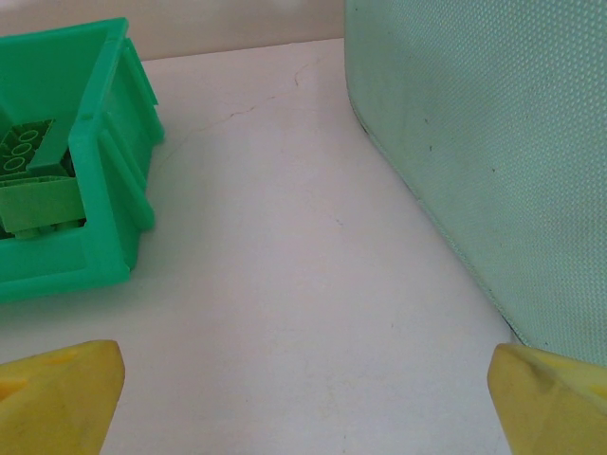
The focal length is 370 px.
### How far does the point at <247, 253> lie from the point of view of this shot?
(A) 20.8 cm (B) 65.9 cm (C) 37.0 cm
A

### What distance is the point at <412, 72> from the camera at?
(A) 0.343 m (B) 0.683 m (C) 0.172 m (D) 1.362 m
C

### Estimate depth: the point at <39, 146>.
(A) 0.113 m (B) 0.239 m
B

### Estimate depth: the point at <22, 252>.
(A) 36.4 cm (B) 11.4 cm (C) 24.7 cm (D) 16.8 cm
D

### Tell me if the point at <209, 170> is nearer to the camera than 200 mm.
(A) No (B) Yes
A

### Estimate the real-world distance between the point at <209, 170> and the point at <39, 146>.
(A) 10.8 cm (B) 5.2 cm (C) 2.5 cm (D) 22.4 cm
A

